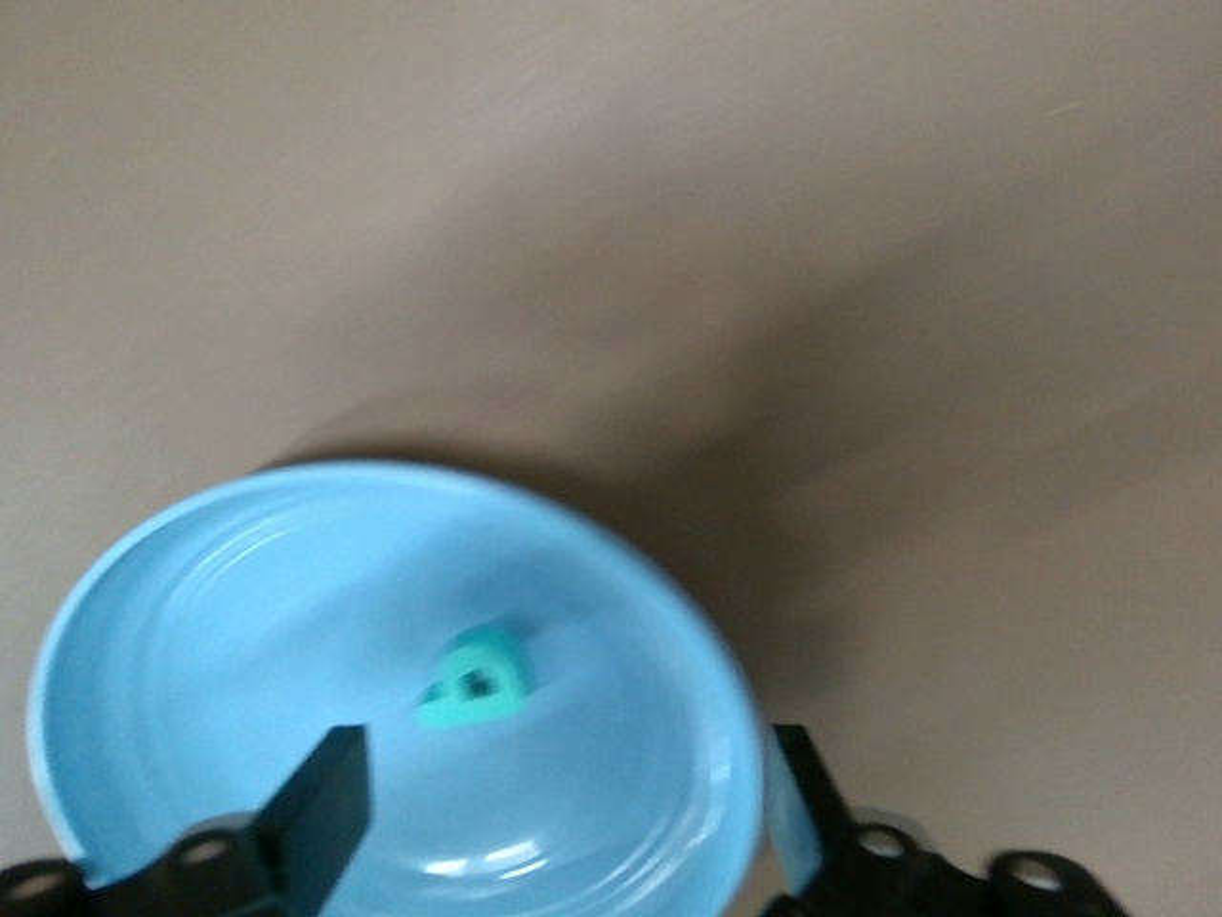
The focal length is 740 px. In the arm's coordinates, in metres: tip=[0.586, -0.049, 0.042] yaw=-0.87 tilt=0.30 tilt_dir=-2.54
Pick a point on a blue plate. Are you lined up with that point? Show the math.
Blue plate: pixel (554, 705)
Where the gripper would land: (582, 643)
Offset right in the image ≈ -0.009 m
Offset up in the image ≈ -0.021 m
Image right, in the arm's axes = (cos(yaw), sin(yaw)) = (cos(-0.87), sin(-0.87)) = (0.645, -0.764)
Image up, in the arm's axes = (-sin(yaw), cos(yaw)) = (0.764, 0.645)
Move = offset right * image right + offset up * image up = -0.009 * (0.645, -0.764) + (-0.021) * (0.764, 0.645) = (-0.022, -0.007) m
Target = tip + move = (0.586, -0.049) + (-0.022, -0.007) = (0.564, -0.056) m
Distance to move = sqrt((-0.022)^2 + (-0.007)^2) = 0.023 m
Lined up (within 0.02 m)? 0.023 >= 0.02, so no
